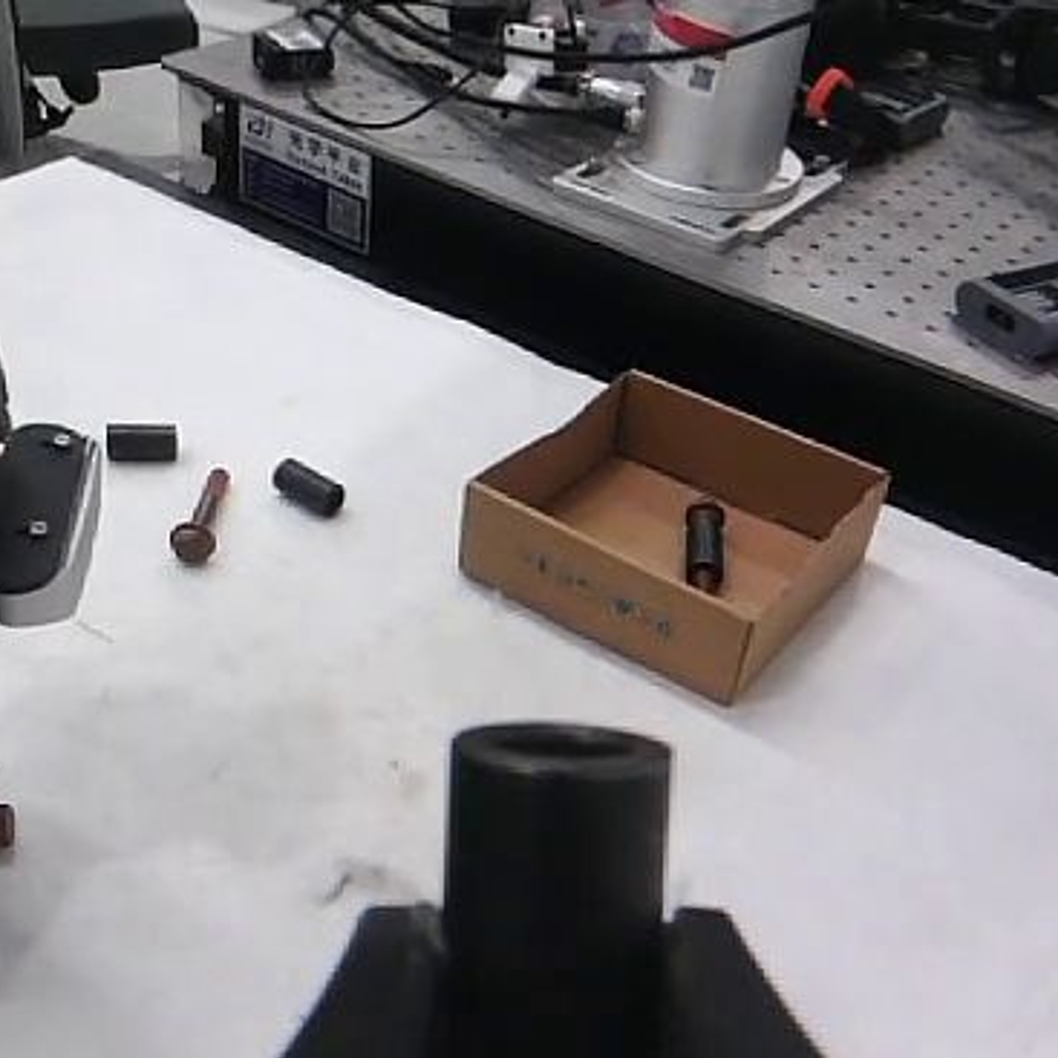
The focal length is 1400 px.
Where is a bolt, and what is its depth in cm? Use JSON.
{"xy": [197, 517], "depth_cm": 66.3}
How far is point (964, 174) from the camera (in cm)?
96.8
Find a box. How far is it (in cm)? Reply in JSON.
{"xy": [603, 563], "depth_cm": 61.1}
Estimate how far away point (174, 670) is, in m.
0.596
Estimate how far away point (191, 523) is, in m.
0.650
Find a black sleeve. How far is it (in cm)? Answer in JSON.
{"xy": [554, 820], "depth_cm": 10.7}
